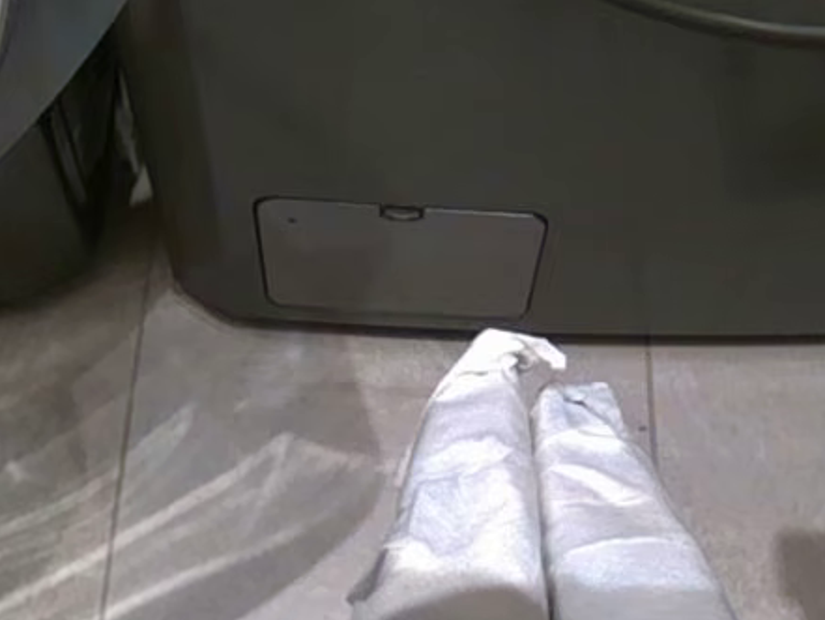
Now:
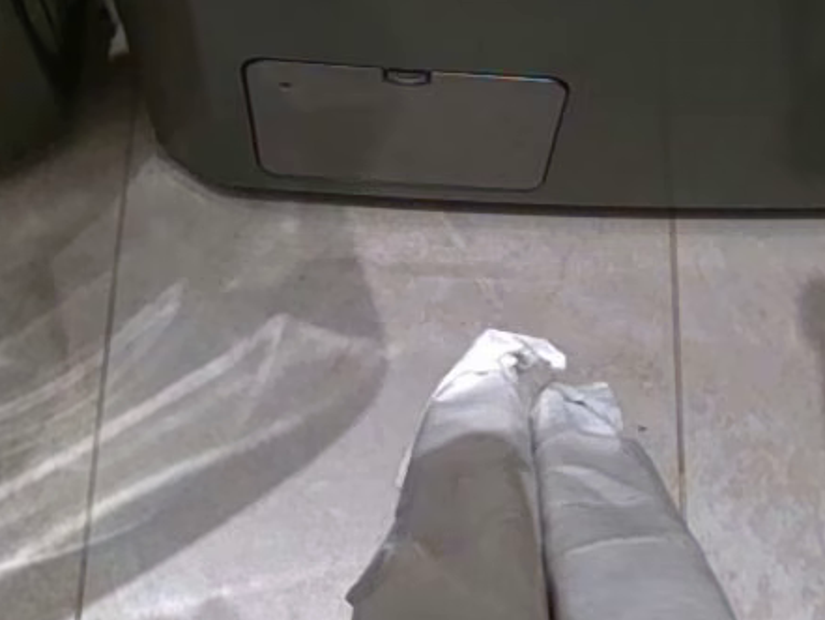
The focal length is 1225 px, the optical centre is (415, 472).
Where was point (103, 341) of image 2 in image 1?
[119, 458]
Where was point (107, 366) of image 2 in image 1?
[122, 480]
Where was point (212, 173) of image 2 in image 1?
[223, 304]
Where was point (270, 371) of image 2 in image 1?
[274, 485]
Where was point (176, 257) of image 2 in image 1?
[188, 381]
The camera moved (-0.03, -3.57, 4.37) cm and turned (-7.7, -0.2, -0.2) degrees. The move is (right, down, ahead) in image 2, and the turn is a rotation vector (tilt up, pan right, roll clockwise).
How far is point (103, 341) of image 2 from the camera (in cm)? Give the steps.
Same point in image 1: (119, 458)
Lens distortion: small
Without the rotation = (119, 458) rotated by (7.7, 0.2, 0.2) degrees = (121, 291)
Shift in y = 291 - 341 = -50 px
Pixels from centre = 291 - 472 = -181 px
Depth = (focal length * move down - pixels from centre * move ahead) / shift = (1225 * (-3.57) - (-181) * 4.37) / (-50) = (-4373.25 - (-790.97)) / (-50) = -3582.28 / (-50) = 71.6 cm
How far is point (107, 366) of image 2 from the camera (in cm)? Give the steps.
Same point in image 1: (122, 480)
Lens distortion: small
Without the rotation = (122, 480) rotated by (7.7, 0.2, 0.2) degrees = (124, 314)
Shift in y = 314 - 366 = -52 px
Pixels from centre = 314 - 472 = -158 px
Depth = (focal length * move down - pixels from centre * move ahead) / shift = (1225 * (-3.57) - (-158) * 4.37) / (-52) = (-4373.25 - (-690.46)) / (-52) = -3682.79 / (-52) = 70.8 cm
